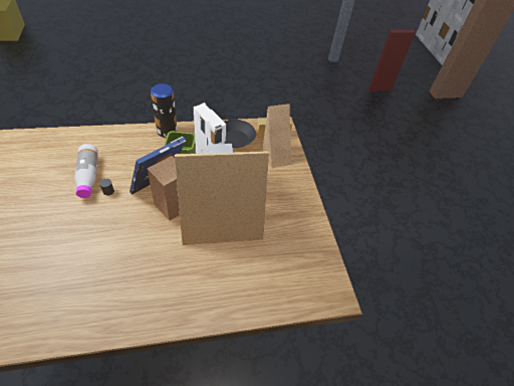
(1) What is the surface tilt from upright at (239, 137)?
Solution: 89 degrees
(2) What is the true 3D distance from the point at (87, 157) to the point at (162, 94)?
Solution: 22.2 centimetres
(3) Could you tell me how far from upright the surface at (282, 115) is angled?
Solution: 29 degrees
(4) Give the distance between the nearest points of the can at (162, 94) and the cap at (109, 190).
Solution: 19.6 centimetres
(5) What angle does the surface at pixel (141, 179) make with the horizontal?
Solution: 65 degrees
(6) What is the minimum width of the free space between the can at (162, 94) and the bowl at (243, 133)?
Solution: 10.1 centimetres
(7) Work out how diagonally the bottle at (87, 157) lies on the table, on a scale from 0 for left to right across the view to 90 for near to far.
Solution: 79 degrees
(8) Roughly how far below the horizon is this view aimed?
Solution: 50 degrees
